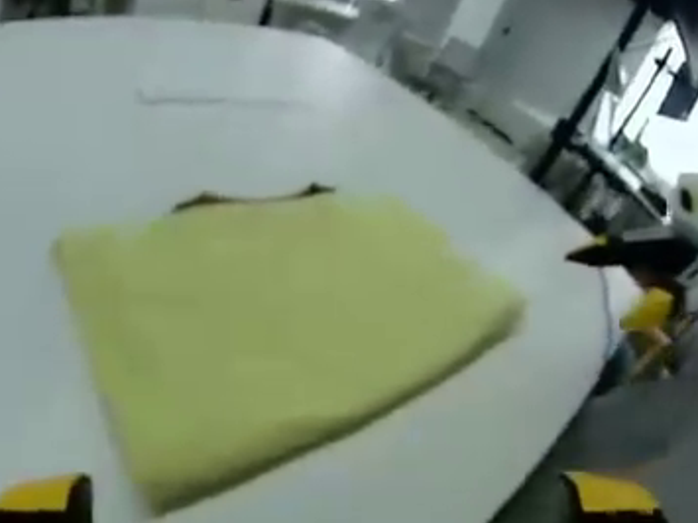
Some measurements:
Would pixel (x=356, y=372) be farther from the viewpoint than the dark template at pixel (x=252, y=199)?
Nope.

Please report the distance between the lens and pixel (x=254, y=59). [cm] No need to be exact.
77 centimetres.

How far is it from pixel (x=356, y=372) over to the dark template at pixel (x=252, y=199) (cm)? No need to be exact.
19 centimetres.

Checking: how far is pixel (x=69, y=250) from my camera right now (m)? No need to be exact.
0.25 metres.

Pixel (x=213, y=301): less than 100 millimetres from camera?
Nope.

